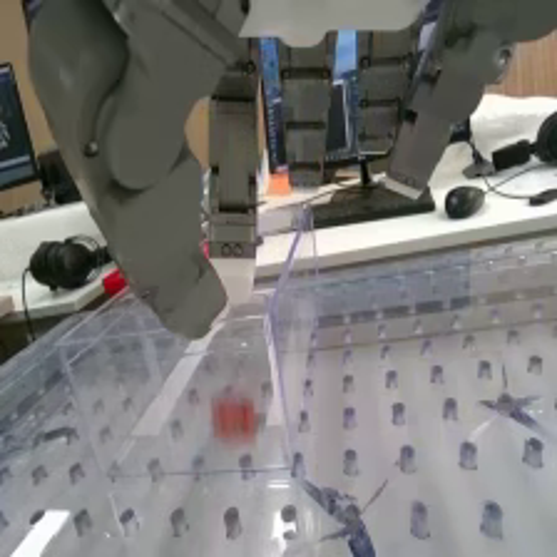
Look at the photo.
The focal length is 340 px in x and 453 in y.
Can you tell how far pixel (307,406) is from the camera? A rough figure will do.
Answer: 0.19 m
Pixel (483,421) and pixel (525,93): which one is nearer to the camera?
Answer: pixel (483,421)
How far into the scene is pixel (23,322), counting from the camera? A rough figure will do.
Answer: 0.77 m
